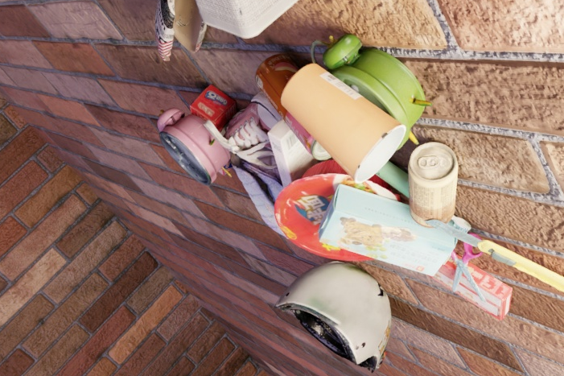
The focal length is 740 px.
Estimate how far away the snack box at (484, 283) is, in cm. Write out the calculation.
Opposite edges: (442, 265), (510, 306)
Real span ≈ 11.7 cm
Span in pixels = √((510 - 442)² + (306 - 265)²) = 79 px
Distance from the camera = focal length × real span / span in pixels = 740 × 11.7 / 79 = 109.6 cm
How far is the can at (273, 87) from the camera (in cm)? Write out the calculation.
Opposite edges: (259, 65), (330, 157)
Real span ≈ 14.7 cm
Span in pixels = √((330 - 259)² + (157 - 65)²) = 116 px
Distance from the camera = focal length × real span / span in pixels = 740 × 14.7 / 116 = 93.8 cm
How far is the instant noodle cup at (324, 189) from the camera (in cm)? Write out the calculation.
Opposite edges: (328, 160), (355, 262)
Real span ≈ 15.0 cm
Span in pixels = √((355 - 328)² + (262 - 160)²) = 106 px
Distance from the camera = focal length × real span / span in pixels = 740 × 15.0 / 106 = 104.7 cm
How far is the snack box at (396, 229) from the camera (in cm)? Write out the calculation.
Opposite edges: (326, 211), (455, 248)
Real span ≈ 18.0 cm
Span in pixels = √((455 - 326)² + (248 - 211)²) = 134 px
Distance from the camera = focal length × real span / span in pixels = 740 × 18.0 / 134 = 99.4 cm
